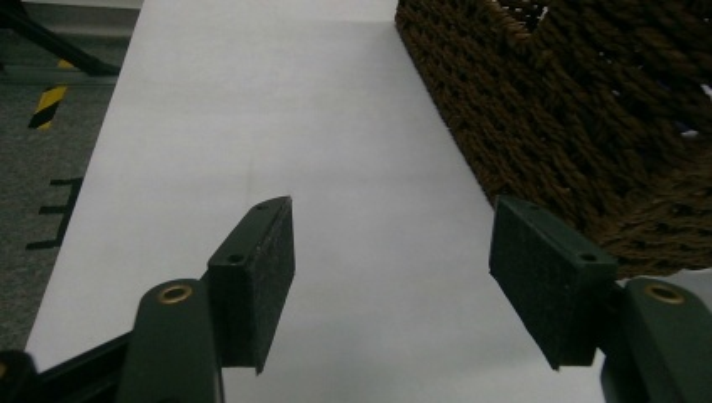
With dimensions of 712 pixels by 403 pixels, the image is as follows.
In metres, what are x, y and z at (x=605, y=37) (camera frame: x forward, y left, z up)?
(0.143, -0.098, 0.065)

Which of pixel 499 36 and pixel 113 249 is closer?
pixel 113 249

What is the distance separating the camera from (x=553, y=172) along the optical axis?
0.17 m

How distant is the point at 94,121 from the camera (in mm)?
1059

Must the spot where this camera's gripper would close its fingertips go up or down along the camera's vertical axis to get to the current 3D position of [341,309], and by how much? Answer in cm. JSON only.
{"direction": "down", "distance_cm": 3.9}

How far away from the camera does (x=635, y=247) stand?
16.1 centimetres

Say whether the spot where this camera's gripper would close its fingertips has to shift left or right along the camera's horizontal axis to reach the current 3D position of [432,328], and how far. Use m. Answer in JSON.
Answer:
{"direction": "right", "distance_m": 0.023}

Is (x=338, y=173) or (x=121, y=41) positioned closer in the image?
(x=338, y=173)

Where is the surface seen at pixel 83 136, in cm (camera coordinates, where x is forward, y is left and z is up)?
(101.9, 77.1, 18.3)

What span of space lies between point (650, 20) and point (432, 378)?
0.507 feet

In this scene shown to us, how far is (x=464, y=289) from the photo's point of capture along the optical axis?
17.2cm

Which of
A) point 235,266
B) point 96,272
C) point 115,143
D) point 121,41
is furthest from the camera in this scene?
point 121,41

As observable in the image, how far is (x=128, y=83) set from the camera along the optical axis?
0.22 metres

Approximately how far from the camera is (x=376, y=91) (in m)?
0.26

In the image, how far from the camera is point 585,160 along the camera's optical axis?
0.505 ft

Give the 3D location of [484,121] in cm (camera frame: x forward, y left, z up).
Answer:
(21.0, -7.4, 4.6)

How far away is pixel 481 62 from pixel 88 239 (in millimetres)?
219

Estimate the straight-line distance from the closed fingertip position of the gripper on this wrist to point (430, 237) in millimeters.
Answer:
80

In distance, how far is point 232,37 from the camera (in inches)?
10.61

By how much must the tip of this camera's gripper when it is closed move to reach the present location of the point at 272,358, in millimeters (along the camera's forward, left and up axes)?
(27, 42, -53)

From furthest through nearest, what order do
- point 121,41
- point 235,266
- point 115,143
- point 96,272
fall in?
point 121,41
point 115,143
point 96,272
point 235,266

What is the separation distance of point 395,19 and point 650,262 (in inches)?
10.11

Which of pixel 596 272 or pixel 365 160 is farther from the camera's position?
pixel 365 160

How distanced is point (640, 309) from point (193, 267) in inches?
6.02

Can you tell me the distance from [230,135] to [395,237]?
0.11 meters

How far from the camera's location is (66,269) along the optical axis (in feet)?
0.49
